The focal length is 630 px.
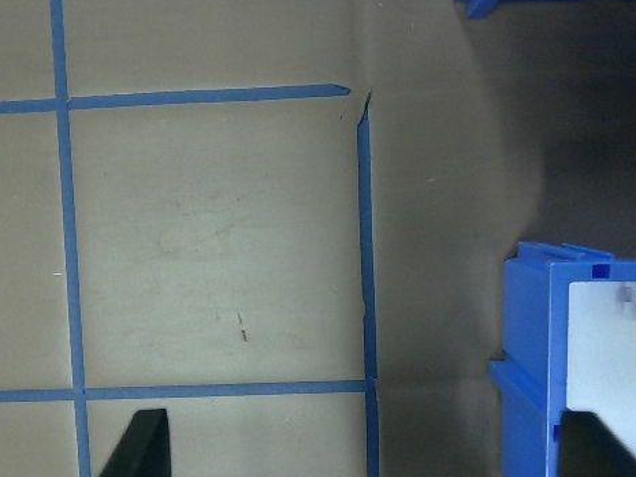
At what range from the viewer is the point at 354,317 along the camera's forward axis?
0.513 meters

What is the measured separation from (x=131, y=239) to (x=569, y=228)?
1.146 ft

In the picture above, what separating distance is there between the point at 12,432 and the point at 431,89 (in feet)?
1.458

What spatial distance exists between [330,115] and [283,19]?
0.276 feet

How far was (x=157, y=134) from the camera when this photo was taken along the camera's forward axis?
505 mm

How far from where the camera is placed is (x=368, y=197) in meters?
0.505

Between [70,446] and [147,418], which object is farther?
[70,446]

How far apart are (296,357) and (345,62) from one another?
9.45 inches

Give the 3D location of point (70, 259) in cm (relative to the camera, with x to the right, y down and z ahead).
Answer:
(-20.3, 1.7, 51.4)

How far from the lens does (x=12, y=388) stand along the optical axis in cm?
52.4

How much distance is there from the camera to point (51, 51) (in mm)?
501

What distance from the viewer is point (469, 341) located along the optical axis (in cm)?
51.2

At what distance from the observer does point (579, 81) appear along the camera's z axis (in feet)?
1.621

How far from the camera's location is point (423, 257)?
1.665 feet

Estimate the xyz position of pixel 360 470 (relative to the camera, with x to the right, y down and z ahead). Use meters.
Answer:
(0.034, 0.189, 0.522)

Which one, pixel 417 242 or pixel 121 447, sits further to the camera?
pixel 417 242

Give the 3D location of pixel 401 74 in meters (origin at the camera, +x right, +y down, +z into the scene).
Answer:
(0.066, -0.129, 0.497)

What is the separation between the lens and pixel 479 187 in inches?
19.77

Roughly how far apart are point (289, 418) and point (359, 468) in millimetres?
69

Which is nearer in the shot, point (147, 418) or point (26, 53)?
point (147, 418)

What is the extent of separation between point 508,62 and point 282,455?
363 mm
